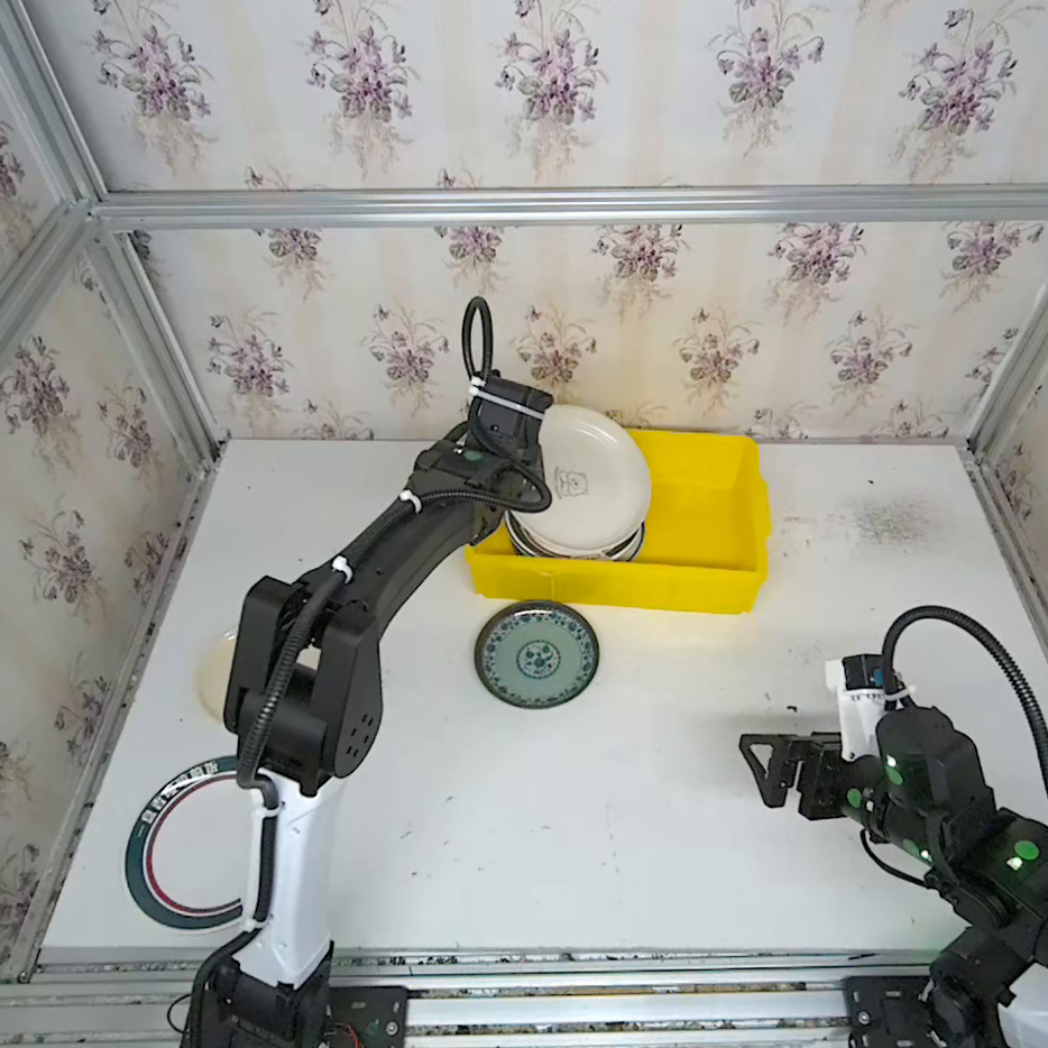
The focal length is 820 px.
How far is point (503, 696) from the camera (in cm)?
95.4
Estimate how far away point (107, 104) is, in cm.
93.6
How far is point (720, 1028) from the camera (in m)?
0.759
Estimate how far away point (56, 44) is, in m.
0.900
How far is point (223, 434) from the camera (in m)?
1.249
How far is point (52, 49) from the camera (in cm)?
89.9
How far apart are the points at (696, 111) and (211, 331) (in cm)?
71.1
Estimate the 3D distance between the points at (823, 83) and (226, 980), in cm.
105.5
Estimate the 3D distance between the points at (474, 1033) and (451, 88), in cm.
98.1
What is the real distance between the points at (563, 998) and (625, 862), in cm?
13.7
